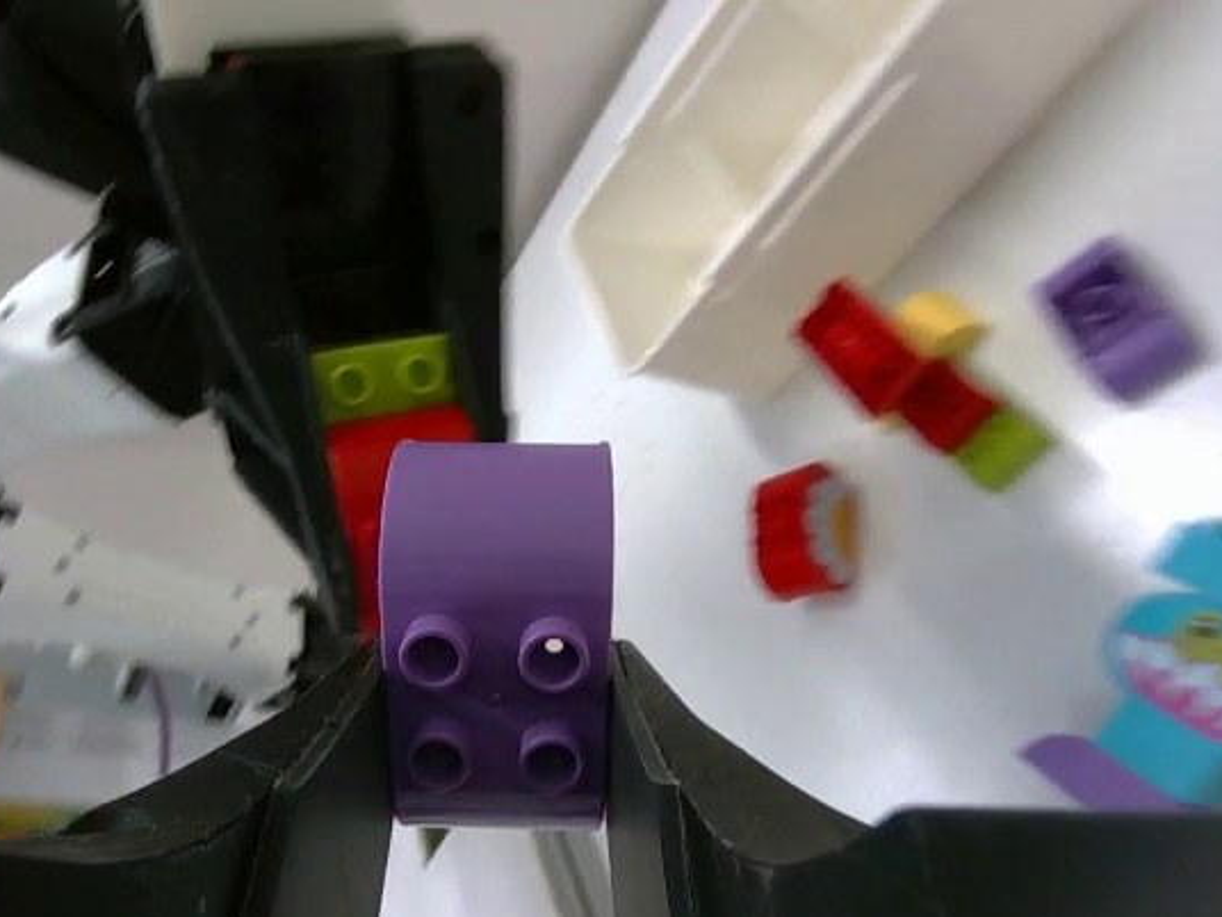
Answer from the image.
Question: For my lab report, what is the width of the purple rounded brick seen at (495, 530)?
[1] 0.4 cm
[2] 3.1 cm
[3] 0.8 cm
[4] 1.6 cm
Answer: [2]

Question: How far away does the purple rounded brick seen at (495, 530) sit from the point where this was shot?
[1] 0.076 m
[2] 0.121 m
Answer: [2]

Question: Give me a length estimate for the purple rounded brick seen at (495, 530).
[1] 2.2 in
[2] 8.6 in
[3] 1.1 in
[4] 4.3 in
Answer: [1]

